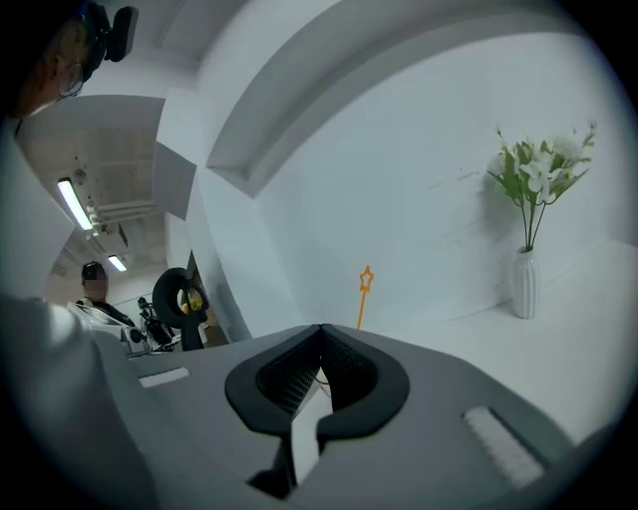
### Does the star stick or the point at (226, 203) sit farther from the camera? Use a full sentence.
Of the pair the star stick and the point at (226, 203), the one farther out is the point at (226, 203).

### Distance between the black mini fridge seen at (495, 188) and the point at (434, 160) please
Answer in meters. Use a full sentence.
I can't find the black mini fridge in this picture.

